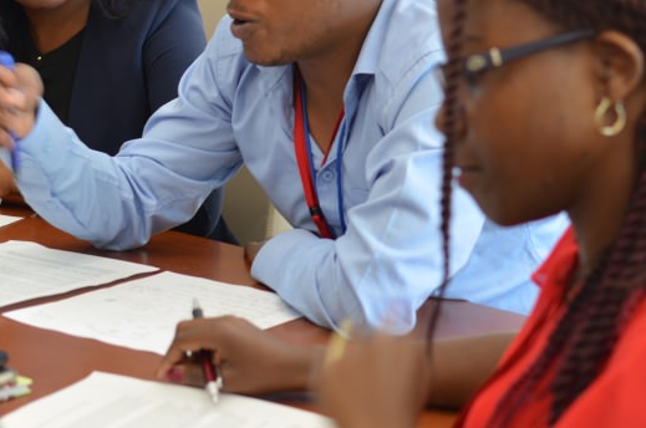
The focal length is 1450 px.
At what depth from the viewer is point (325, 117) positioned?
6.91 ft

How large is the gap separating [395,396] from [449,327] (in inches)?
23.8

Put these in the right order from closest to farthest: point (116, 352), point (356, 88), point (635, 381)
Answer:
point (635, 381) → point (116, 352) → point (356, 88)

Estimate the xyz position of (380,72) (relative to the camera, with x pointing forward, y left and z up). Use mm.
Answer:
(1981, -78, 193)

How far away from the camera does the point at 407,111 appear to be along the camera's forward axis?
1936mm

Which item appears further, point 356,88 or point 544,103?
point 356,88

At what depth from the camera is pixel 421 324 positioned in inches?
70.6

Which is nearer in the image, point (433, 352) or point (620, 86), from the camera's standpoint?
point (620, 86)

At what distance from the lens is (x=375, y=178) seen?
76.0 inches

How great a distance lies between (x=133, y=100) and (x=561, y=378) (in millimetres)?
1597

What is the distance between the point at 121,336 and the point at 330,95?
0.58 meters

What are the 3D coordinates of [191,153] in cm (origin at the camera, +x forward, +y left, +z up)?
(226, 21, 9)

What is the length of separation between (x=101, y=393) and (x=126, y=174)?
683 mm

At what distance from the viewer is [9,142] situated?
6.55 feet

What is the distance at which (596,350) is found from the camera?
3.77 feet

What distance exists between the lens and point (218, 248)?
214 centimetres

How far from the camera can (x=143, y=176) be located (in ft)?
7.17

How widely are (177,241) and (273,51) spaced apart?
0.36 metres

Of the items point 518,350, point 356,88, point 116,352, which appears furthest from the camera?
point 356,88

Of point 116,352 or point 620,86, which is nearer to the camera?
point 620,86

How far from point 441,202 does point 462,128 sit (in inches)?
4.0

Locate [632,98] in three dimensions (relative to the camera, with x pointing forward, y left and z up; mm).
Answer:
(1149, -244, 91)

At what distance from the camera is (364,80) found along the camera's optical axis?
201 centimetres
